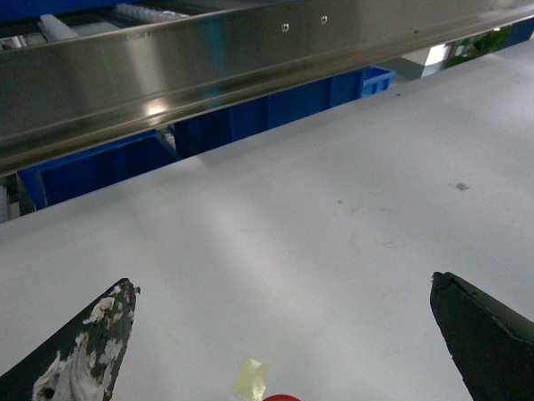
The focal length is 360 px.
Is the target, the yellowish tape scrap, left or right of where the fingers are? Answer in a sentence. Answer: Relative to the end effector, the yellowish tape scrap falls on the left.
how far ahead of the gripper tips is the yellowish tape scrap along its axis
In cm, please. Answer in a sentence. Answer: Measured along the approach axis, the fingertips are short of the yellowish tape scrap by 9.1 centimetres.
